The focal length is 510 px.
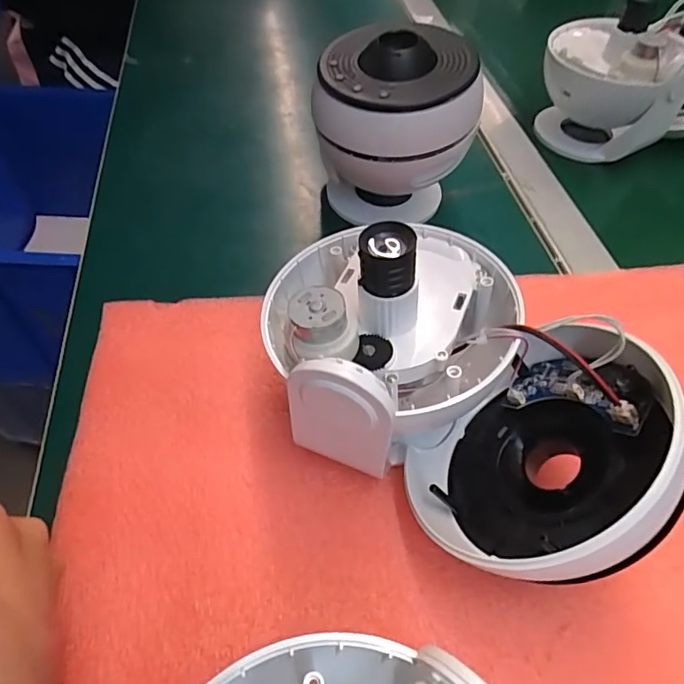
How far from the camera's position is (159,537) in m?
0.237

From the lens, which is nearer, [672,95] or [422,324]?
[422,324]

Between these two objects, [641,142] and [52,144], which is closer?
[641,142]

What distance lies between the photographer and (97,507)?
244 mm

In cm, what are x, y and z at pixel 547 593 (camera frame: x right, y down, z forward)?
(9.0, 11.3, 22.9)

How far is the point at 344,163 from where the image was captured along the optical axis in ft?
1.182

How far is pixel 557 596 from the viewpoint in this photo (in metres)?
0.229

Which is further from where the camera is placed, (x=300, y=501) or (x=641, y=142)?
(x=641, y=142)

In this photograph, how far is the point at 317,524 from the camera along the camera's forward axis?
251 mm

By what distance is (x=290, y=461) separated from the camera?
0.882 feet

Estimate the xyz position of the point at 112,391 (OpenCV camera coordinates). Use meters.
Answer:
(-0.134, 0.029, 0.285)

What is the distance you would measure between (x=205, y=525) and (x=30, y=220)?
101.6 cm

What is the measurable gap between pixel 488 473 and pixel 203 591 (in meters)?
0.145

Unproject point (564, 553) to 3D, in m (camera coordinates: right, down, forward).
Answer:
(0.076, 0.073, 0.177)

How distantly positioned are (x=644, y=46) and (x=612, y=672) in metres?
0.420

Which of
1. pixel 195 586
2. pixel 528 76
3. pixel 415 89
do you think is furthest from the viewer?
pixel 528 76

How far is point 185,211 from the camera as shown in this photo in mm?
445

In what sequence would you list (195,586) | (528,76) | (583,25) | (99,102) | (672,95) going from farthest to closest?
(528,76)
(99,102)
(583,25)
(672,95)
(195,586)

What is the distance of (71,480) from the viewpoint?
25.5 cm

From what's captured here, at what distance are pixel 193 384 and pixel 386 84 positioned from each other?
0.218 meters

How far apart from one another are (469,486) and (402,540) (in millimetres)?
42

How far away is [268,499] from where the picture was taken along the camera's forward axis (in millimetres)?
257

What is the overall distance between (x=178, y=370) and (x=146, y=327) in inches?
1.72
